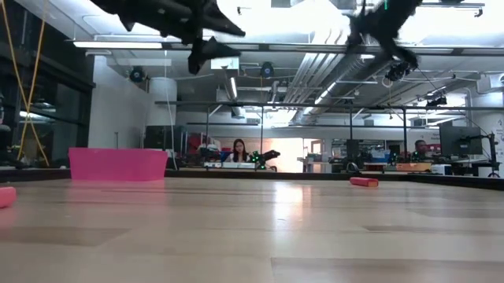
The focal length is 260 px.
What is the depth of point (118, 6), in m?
0.46
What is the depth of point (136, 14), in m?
0.44
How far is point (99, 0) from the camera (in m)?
0.44
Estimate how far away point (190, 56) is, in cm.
49.0
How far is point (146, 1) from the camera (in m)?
0.43
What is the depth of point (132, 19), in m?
0.46
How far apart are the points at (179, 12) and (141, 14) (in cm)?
6.8
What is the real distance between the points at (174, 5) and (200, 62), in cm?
9.9
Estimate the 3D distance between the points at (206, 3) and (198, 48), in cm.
8.6
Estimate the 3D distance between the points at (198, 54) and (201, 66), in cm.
4.9
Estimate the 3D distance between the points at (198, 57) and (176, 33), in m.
0.06
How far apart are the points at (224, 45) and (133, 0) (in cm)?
16.5
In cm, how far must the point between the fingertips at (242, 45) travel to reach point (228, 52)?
2.9
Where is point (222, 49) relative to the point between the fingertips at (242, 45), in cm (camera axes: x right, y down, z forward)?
-3.6, 0.2, 1.7
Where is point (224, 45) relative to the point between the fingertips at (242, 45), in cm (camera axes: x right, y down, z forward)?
-3.4, -0.7, 2.3
